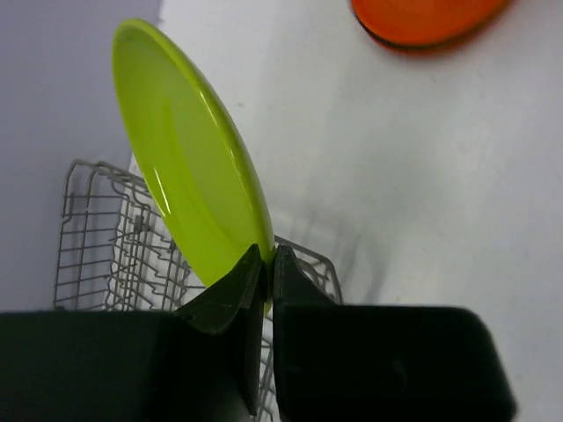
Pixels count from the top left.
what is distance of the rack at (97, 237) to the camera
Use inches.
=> 22.0 inches.
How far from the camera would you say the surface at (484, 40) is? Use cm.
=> 30.3 centimetres.
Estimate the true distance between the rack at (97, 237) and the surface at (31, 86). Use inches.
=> 9.5 inches.
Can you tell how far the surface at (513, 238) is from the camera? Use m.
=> 0.291 metres.
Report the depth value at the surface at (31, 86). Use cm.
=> 41.9 centimetres.
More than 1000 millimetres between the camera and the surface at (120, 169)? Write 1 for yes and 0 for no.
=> 0
